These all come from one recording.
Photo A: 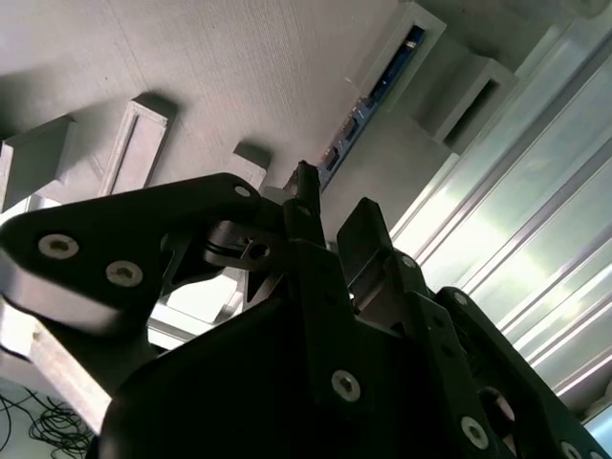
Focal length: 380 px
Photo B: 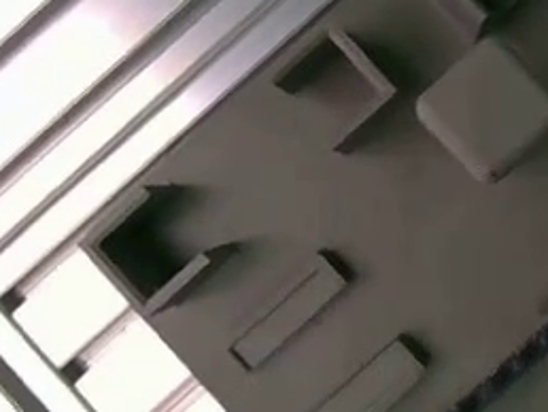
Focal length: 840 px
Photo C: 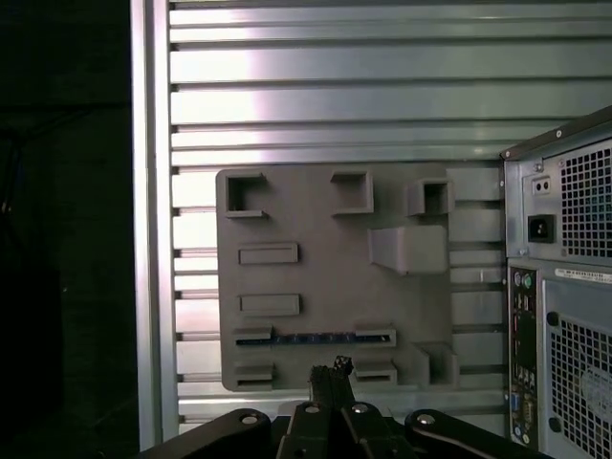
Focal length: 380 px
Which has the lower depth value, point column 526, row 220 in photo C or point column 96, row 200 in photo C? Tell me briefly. Going with point column 526, row 220 in photo C.
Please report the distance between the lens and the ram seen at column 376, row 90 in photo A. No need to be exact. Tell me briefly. Looks like 144 millimetres.
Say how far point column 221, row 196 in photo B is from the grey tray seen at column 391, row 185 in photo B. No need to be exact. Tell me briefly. About 71 millimetres apart.
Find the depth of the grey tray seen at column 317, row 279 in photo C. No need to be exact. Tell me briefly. The grey tray seen at column 317, row 279 in photo C sits about 354 millimetres away.
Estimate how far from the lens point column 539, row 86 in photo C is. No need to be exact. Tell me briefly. 365 millimetres.
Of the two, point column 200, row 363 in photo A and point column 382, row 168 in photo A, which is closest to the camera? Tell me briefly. I'd say point column 200, row 363 in photo A.
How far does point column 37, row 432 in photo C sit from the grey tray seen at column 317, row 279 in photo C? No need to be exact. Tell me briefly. Around 1305 millimetres, point to point.
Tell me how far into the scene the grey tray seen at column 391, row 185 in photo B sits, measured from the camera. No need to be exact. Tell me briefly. The grey tray seen at column 391, row 185 in photo B sits about 346 millimetres away.
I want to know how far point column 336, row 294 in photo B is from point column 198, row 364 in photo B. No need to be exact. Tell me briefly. It comes to 64 millimetres.
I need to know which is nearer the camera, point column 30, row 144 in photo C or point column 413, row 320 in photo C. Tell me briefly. It's point column 413, row 320 in photo C.
